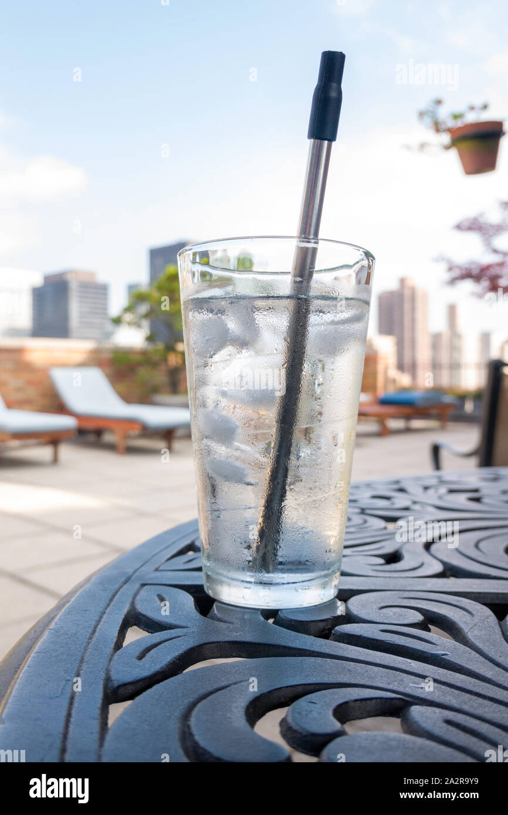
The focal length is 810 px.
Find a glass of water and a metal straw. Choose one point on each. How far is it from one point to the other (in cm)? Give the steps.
Glass of water: pixel (250, 407), depth ≈ 32.8 cm
Metal straw: pixel (302, 304), depth ≈ 32.7 cm
Offset in the image plane ≈ 4.6 cm
Depth offset = 32.8 − 32.7 = 0.1 cm
Distance = √(offset in the image plane² + depth offset²) = √(4.6² + 0.1²) = 4.6 cm
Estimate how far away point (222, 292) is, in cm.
33.0
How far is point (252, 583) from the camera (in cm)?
32.8
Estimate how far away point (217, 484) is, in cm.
33.0
